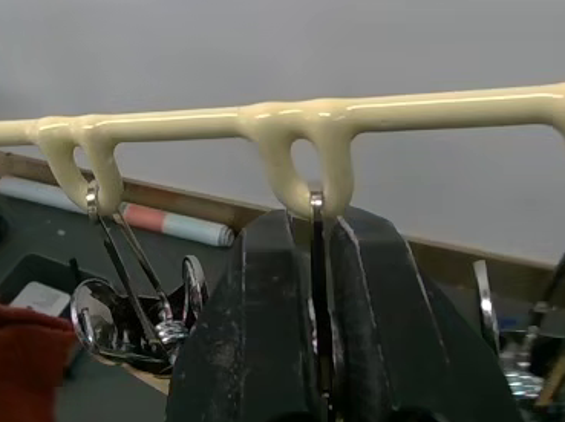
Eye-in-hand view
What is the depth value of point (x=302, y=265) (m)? 0.079
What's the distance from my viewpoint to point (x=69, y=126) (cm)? 10.0
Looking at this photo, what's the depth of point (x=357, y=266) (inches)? 3.0
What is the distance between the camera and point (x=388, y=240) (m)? 0.081
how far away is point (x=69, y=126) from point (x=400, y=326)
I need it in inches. 2.6
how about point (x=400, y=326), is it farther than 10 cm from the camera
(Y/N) N
